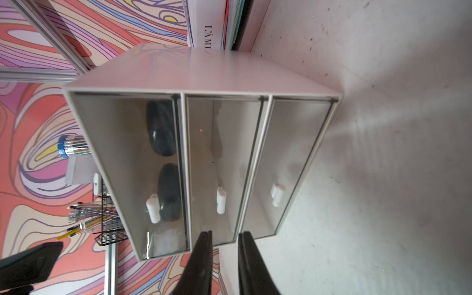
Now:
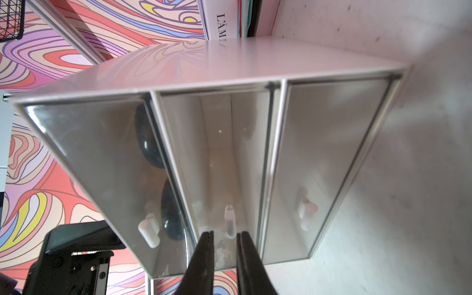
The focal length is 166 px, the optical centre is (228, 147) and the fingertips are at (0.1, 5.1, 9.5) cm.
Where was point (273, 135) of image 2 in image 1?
[259, 136]
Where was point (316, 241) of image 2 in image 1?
[281, 219]
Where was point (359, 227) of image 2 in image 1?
[311, 202]
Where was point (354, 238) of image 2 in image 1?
[308, 210]
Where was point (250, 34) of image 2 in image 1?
[234, 48]
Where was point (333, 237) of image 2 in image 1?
[293, 213]
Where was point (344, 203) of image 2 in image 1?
[302, 187]
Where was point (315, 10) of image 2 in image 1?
[287, 43]
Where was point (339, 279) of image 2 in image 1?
[297, 244]
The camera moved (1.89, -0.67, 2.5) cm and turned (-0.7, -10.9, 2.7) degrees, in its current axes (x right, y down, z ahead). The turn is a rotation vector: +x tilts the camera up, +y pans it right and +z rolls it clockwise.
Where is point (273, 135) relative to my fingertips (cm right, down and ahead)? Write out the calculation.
Match in image 1: (259, 136)
Lens distortion: small
Without the rotation = (259, 136) rotated by (0.7, 10.9, -2.7) degrees = (293, 131)
Disparity in x = 293 - 273 = 20 px
Pixels from centre = 293 - 228 = 65 px
Depth = (focal length * move right - pixels from centre * move ahead) / disparity = (166 * 1.89 - 65 * 2.5) / 20 = (313.74 - 162.5) / 20 = 151.24 / 20 = 7.6 cm
Right of the camera = (x - centre x) * depth / focal length = (273 - 228) * 7.6 / 166 = 2.1 cm
Down from the camera = (y - centre y) * depth / focal length = (135 - 147) * 7.6 / 166 = -0.5 cm
From the fingertips = (right, down, depth) - fingertips = (2.1, -0.5, 7.6) - (0.1, 5.1, 9.5) = (2.0, -5.6, -1.9) cm
If I closed now, would that point be between the fingertips? no
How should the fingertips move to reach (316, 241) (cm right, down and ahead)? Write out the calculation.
Match in image 1: (281, 219)
Lens distortion: small
Without the rotation = (281, 219) rotated by (0.7, 10.9, -2.7) degrees = (322, 219)
Disparity in y = 219 - 241 = -22 px
Pixels from centre = 219 - 147 = 72 px
Depth = (focal length * move down - pixels from centre * move ahead) / disparity = (166 * (-0.67) - 72 * 2.5) / (-22) = (-111.22 - 180) / (-22) = -291.22 / (-22) = 13.2 cm
Right of the camera ≈ 7.1 cm
Down from the camera ≈ 7.0 cm
From the fingertips = (right, down, depth) - fingertips = (7.1, 7.0, 13.2) - (0.1, 5.1, 9.5) = (7.0, 1.9, 3.7) cm
If I closed now, would that point be between the fingertips? no
